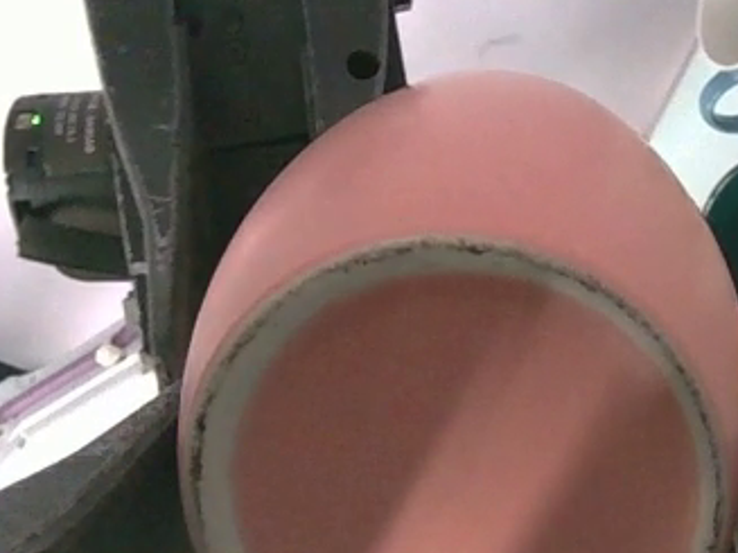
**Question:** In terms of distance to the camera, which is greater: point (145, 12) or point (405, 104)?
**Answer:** Point (145, 12), by depth.

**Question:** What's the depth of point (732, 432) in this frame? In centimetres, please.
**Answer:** Roughly 9.9 cm.

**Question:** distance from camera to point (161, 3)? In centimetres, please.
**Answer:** Around 23.4 cm.

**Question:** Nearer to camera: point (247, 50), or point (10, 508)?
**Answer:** point (10, 508)

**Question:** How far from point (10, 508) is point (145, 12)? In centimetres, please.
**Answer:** I get 16.2 cm.

